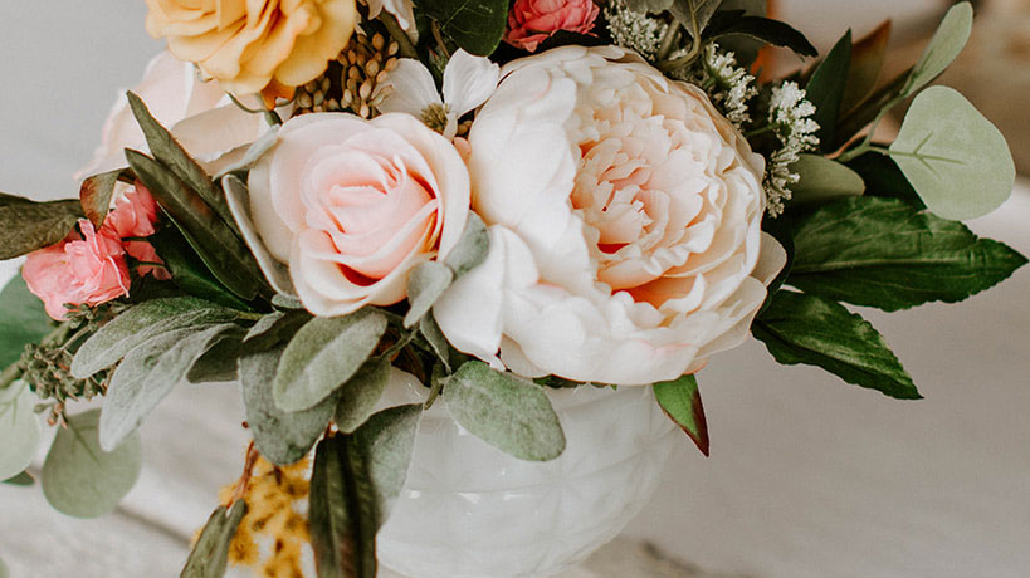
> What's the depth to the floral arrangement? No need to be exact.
The depth of the floral arrangement is 0.76 m.
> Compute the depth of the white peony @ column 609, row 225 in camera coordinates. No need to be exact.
The camera sees the white peony @ column 609, row 225 at a depth of 0.76 m.
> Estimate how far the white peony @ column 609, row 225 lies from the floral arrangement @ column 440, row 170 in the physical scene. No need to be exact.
The floral arrangement @ column 440, row 170 and the white peony @ column 609, row 225 sit about 0.06 m from each other.
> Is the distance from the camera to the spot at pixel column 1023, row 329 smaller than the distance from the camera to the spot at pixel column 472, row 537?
nope
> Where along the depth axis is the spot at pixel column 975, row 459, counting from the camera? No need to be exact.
The z-distance from the camera to the spot at pixel column 975, row 459 is 1.17 m.
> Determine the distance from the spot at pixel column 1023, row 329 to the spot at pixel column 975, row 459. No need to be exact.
The estimated distance from the spot at pixel column 975, row 459 to the spot at pixel column 1023, row 329 is 0.16 m.
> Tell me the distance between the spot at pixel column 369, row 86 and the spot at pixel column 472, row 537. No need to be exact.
The spot at pixel column 369, row 86 and the spot at pixel column 472, row 537 sit about 0.19 m from each other.
